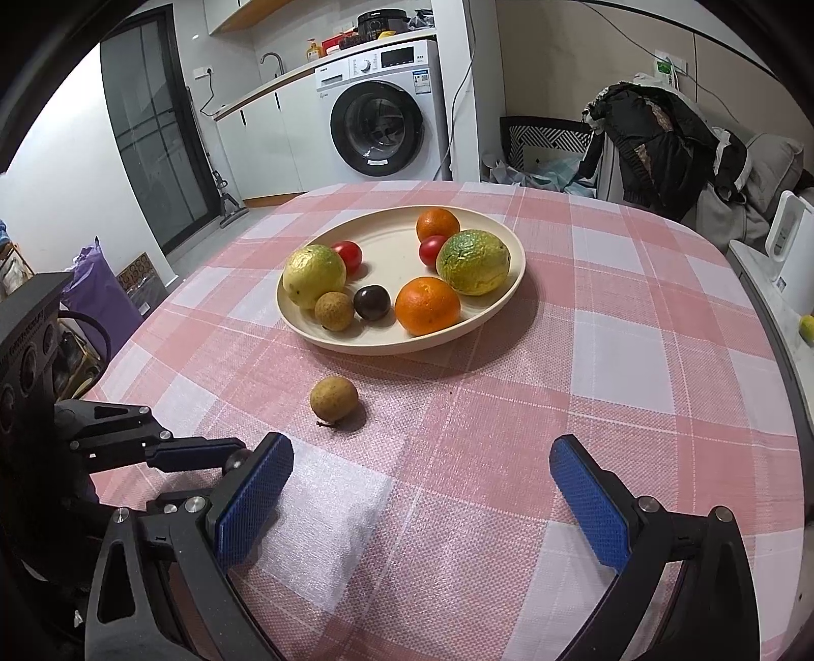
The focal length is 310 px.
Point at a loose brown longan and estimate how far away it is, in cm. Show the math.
Pixel: (333, 398)
Opposite edges: (317, 382), (348, 414)
Size in the image = sqrt((348 - 317)^2 + (414 - 382)^2) = 45 px
True size ≈ 2.4 cm
Distance = focal length * true size / size in the image = 310 * 2.4 / 45 = 16.5 cm
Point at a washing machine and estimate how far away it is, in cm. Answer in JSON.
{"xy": [382, 112], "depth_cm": 125.3}
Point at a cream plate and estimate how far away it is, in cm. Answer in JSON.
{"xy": [397, 239], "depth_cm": 30.6}
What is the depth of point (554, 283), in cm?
23.8
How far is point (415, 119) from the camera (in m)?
1.189
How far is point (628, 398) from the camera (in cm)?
15.8
